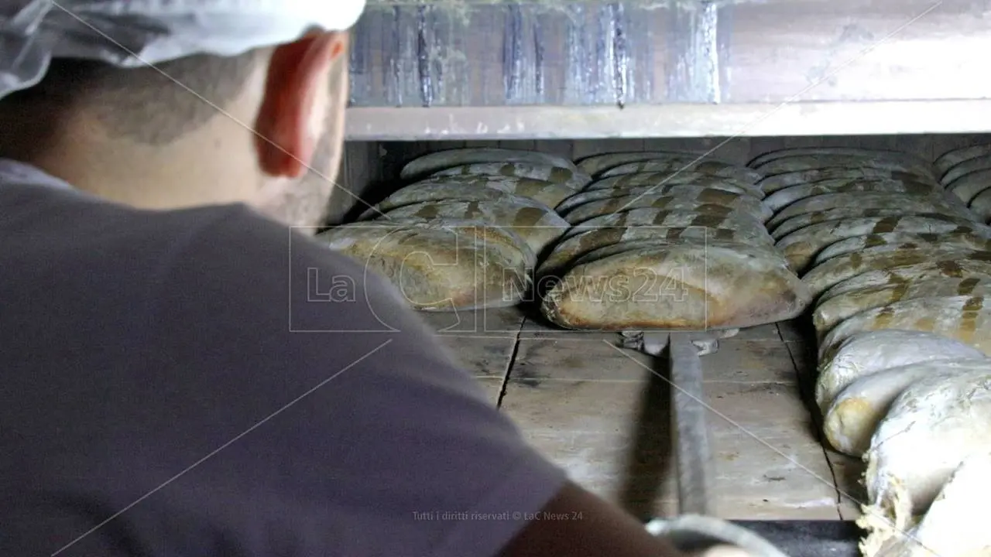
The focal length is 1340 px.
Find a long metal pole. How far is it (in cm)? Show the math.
Pixel: (690, 426)
Endpoints: (682, 333), (697, 514)
Span in the image = sqrt((697 - 682)^2 + (514 - 333)^2) = 182 px
True span: about 23.0 cm
Depth = focal length * true span / span in the image = 1340 * 23.0 / 182 = 169.3 cm
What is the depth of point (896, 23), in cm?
147.4
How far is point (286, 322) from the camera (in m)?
1.134
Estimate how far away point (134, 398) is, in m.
1.130
